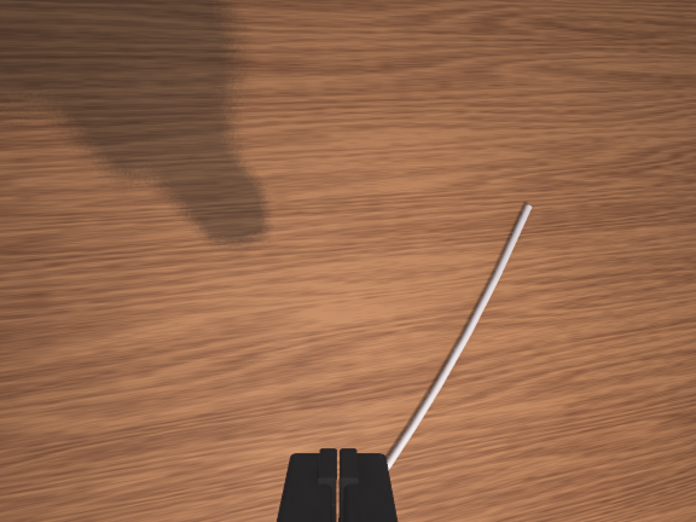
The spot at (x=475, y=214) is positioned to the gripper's right.
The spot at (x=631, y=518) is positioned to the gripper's right.
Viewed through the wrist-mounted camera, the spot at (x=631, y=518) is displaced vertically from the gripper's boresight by 14.8 centimetres down.
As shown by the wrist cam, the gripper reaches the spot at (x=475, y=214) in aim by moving up.
